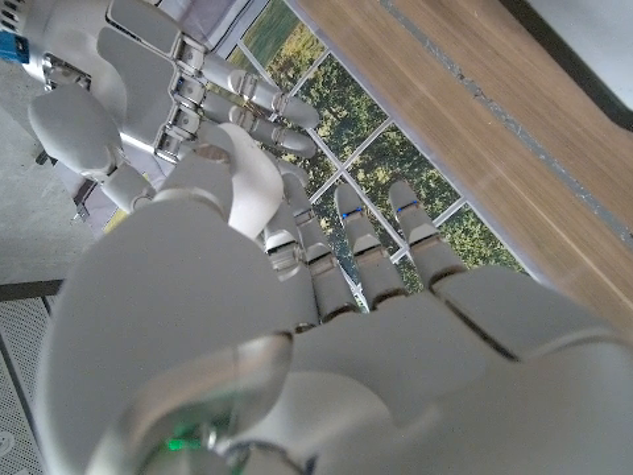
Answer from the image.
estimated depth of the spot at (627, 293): 30.2 cm
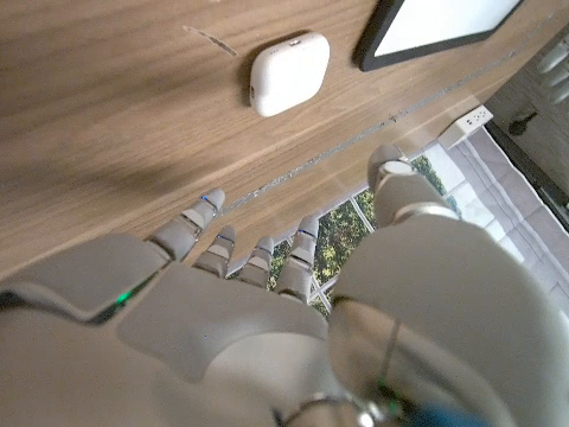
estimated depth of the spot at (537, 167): 176.2 cm
